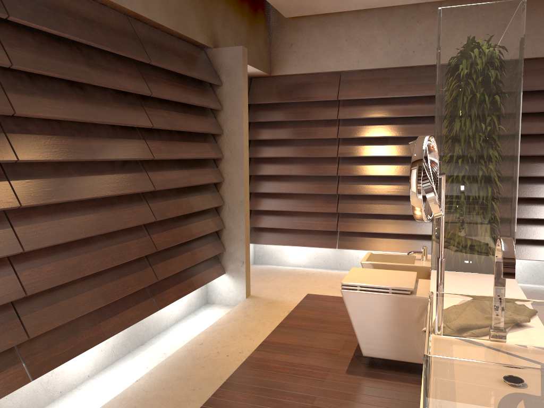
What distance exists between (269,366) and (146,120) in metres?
1.58

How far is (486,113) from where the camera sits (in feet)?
6.85

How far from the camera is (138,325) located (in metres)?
3.05

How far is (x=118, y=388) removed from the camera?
98.9 inches

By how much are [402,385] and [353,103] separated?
305cm

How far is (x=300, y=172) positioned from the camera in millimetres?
4910

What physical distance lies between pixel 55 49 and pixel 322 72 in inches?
123

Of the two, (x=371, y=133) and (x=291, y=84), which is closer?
(x=371, y=133)

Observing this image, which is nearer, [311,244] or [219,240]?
[219,240]

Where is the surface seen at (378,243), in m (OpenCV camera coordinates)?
(1.07, 0.39, 4.74)

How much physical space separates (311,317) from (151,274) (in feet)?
3.88

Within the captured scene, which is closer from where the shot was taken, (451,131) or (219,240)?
(451,131)

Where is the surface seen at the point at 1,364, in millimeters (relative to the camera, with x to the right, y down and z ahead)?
(-1120, 663, 1949)

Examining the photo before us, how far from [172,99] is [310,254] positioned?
265 centimetres

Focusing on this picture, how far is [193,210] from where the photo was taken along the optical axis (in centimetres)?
333

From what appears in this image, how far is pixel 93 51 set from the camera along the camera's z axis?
247cm

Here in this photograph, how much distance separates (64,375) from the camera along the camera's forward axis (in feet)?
8.02

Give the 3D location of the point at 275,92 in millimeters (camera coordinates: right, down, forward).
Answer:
(42, -1172, 4961)

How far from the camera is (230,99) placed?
146 inches

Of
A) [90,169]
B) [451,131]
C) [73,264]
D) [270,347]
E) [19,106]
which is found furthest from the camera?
[270,347]

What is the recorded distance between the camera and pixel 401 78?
4573 millimetres

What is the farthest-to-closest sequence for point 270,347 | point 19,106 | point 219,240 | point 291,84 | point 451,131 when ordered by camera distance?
point 291,84
point 219,240
point 270,347
point 451,131
point 19,106

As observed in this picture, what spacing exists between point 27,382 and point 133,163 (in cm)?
130
